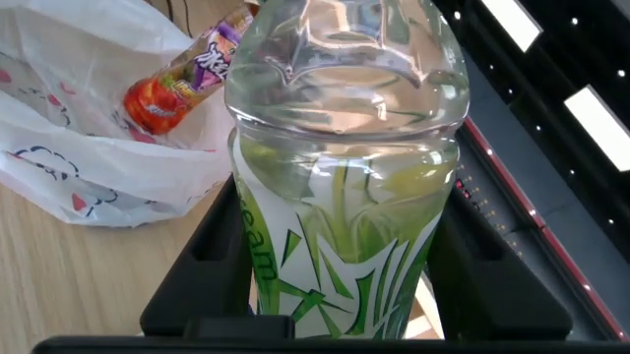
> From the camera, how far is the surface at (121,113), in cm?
Somewhere near 34.6 centimeters.
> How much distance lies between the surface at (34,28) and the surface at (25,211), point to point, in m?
Looks like 0.184 meters.
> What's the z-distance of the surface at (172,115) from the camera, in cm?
Depth: 36.6 centimeters.
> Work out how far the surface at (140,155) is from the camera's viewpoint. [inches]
Maybe 9.3 inches.
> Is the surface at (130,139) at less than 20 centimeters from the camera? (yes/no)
no
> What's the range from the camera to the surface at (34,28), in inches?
About 11.3 inches from the camera.
